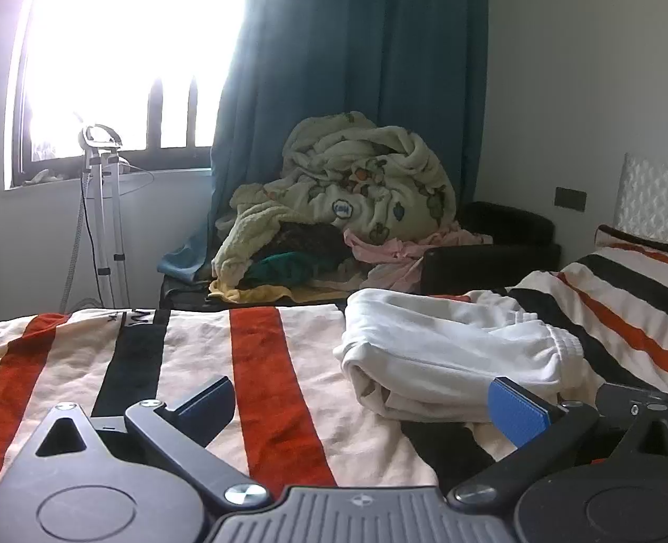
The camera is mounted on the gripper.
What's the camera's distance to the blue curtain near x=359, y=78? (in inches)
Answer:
About 68.2 inches
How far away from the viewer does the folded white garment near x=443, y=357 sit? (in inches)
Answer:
About 20.7 inches
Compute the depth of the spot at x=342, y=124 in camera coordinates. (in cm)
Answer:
About 160.9 centimeters
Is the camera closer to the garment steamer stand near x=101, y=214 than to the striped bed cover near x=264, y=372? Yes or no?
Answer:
No
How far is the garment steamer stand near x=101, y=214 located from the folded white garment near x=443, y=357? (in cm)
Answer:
About 139.8 centimeters
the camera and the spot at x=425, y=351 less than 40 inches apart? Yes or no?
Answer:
Yes
